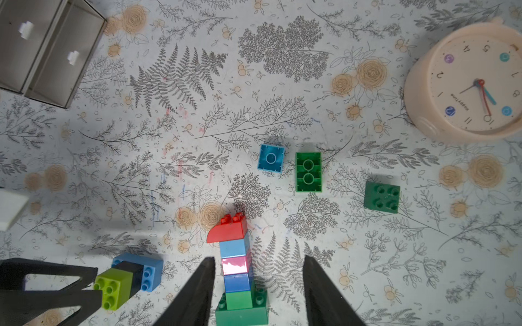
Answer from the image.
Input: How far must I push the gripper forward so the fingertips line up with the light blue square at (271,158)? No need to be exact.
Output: Roughly 15cm ahead of the tips.
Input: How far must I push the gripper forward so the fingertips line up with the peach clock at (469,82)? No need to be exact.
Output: Roughly 17cm ahead of the tips.
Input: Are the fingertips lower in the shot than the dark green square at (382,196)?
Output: Yes.
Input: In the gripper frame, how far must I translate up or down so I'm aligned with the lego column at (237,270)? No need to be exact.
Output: Go 12cm down.
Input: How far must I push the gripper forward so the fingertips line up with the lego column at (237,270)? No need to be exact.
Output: Roughly 8cm ahead of the tips.
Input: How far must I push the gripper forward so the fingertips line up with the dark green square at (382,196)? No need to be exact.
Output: Roughly 12cm ahead of the tips.
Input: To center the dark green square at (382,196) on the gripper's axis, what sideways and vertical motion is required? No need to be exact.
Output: Shift 15cm to the right and 5cm down.
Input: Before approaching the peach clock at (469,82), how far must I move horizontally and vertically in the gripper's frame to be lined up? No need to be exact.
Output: Move the gripper 24cm to the right and 7cm up.
